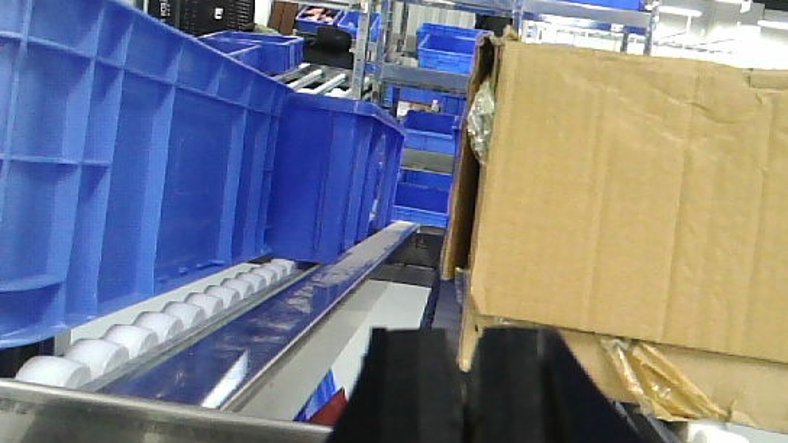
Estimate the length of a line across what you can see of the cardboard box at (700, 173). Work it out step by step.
Physical size ≈ 18.9 cm
Edge pixels: (684, 371), (710, 64)
Size in pixels = √((710 − 684)² + (371 − 64)²) = 308 px
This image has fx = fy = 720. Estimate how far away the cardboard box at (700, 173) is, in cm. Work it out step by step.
Depth = focal length × physical size ÷ size in pixels = 720 × 18.9 ÷ 308 = 44.2 cm
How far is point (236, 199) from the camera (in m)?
0.63
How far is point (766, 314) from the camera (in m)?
0.43
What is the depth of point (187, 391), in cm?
29.6
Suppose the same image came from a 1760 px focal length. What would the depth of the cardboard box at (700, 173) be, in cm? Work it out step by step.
Depth = focal length × physical size ÷ size in pixels = 1760 × 18.9 ÷ 308 = 108.0 cm
